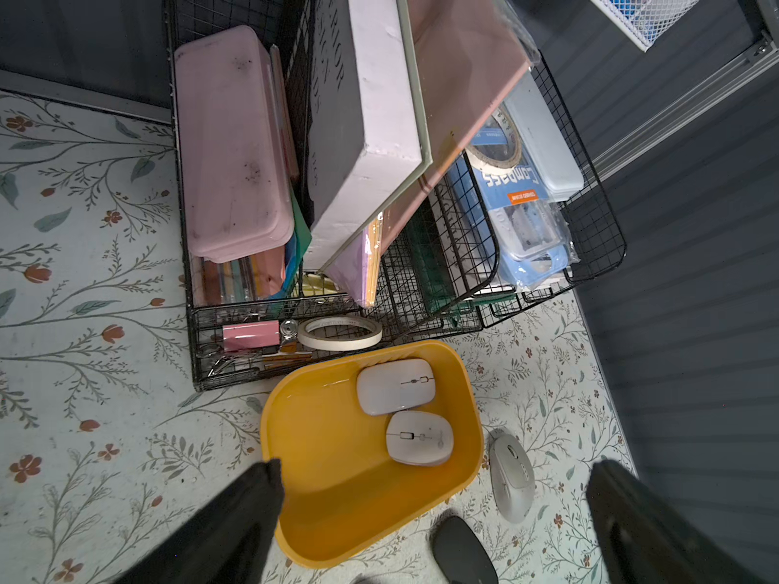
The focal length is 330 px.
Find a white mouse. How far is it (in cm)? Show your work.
Location: (419, 432)
Edge pixels: (386, 438), (453, 438)
Apparent size = 453 - 386 = 67 px
Real size ≈ 8.2 cm
Depth = focal length × real size / apparent size = 330 × 8.2 / 67 = 40.4 cm
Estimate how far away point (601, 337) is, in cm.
75.8
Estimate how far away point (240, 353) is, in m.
0.322
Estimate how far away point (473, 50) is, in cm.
21.0
